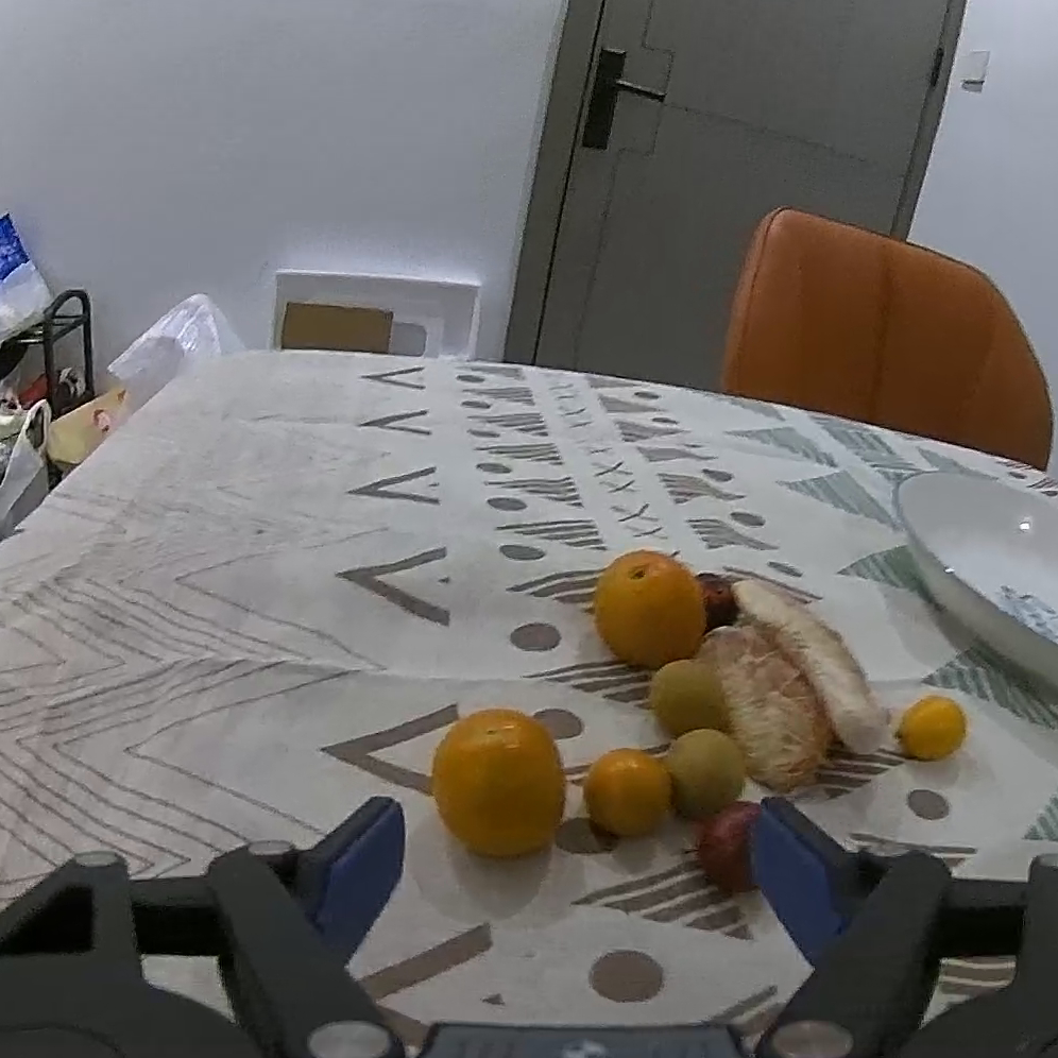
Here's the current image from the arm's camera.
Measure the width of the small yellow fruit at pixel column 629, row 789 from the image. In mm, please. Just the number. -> 25
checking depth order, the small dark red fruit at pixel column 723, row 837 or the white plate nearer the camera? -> small dark red fruit
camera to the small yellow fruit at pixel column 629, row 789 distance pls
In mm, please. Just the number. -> 216
